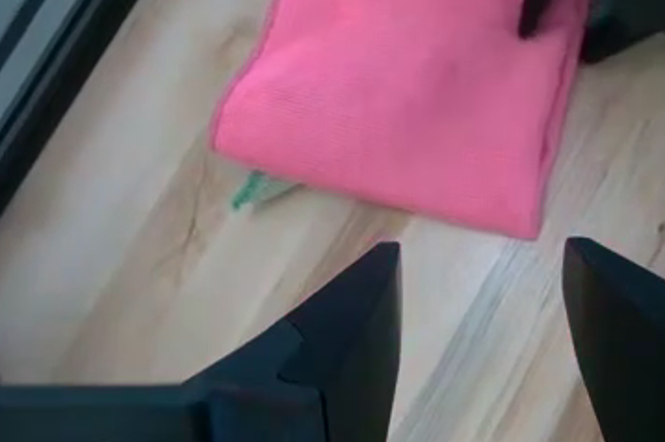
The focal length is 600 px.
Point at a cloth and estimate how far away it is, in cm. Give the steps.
Location: (394, 101)
Edge pixels: (274, 5), (571, 81)
Size in pixels = sqrt((571 - 274)^2 + (81 - 5)^2) = 307 px
Actual size ≈ 14.8 cm
Depth = focal length * actual size / size in pixels = 600 * 14.8 / 307 = 28.9 cm
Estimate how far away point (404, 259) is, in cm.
27.4
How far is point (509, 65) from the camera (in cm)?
26.0
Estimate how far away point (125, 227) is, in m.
0.326
